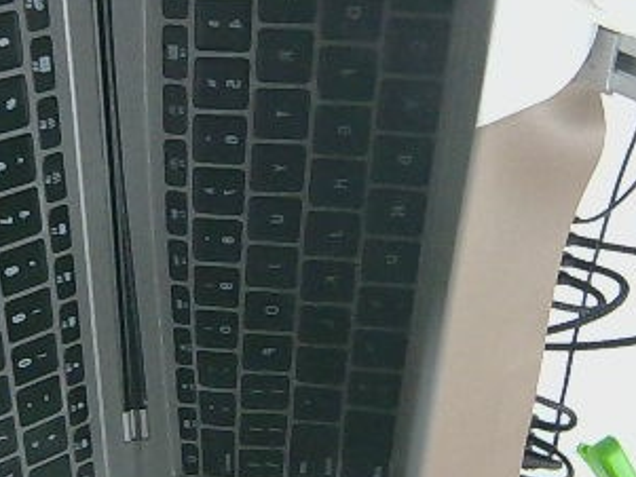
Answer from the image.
**How far is point (x=239, y=150) from where the picture was taken?
A: 530 millimetres
B: 862 millimetres
C: 325 millimetres**
C

**What distance separates point (x=68, y=127) from the camera?
A: 82 millimetres
B: 292 millimetres
C: 155 millimetres**
B

**dist point (x=68, y=127) to point (x=560, y=226)?
A: 144 millimetres
B: 565 millimetres
C: 285 millimetres**
C

